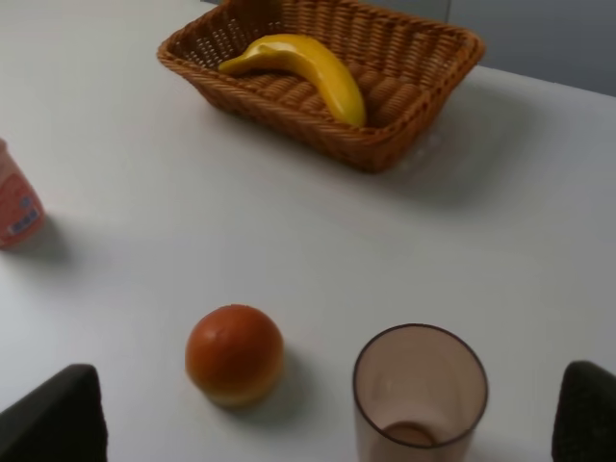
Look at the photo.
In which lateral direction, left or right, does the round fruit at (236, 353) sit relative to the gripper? Left, as far as I can tell.
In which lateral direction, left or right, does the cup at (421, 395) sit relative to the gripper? Right, as far as I can tell.
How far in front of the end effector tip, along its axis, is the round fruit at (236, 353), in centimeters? 21.3 centimeters more.
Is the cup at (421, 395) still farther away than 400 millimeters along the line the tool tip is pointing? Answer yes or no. No.
